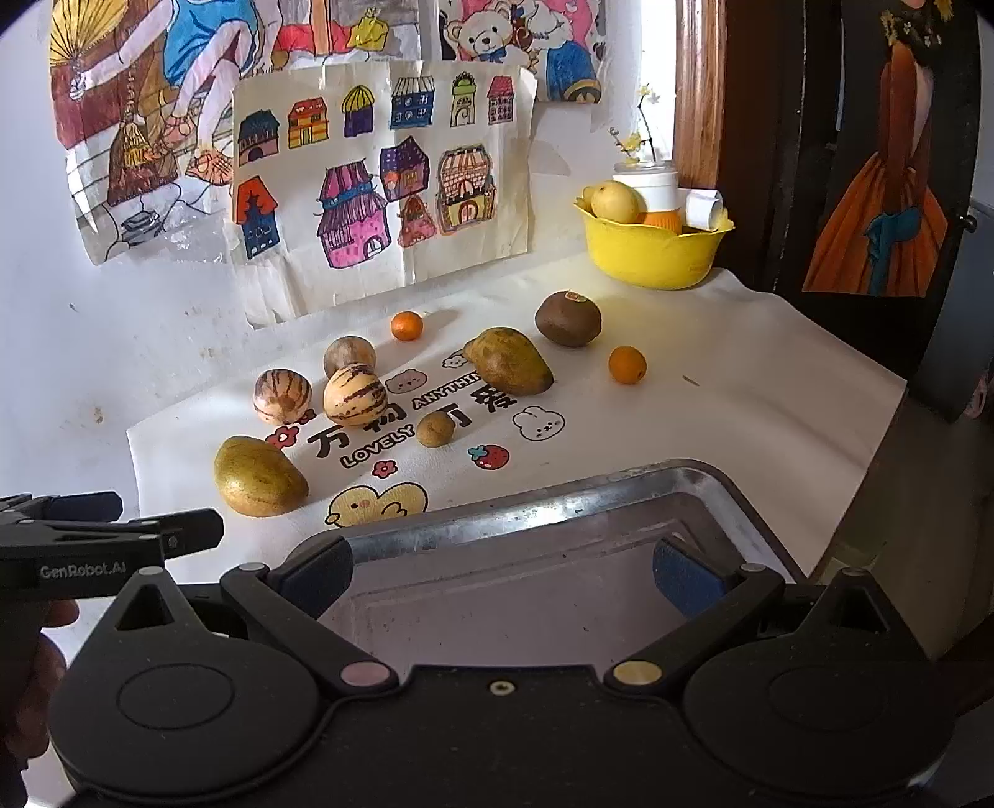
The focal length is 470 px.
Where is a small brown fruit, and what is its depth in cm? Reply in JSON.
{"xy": [436, 429], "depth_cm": 34.3}
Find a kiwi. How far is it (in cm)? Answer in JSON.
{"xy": [569, 317], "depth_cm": 43.5}
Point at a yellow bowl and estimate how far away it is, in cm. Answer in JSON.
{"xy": [652, 252], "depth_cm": 49.5}
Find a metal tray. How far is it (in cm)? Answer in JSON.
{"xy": [516, 503], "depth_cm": 29.5}
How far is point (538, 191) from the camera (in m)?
0.558
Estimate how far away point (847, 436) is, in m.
0.349
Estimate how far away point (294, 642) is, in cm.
6.0
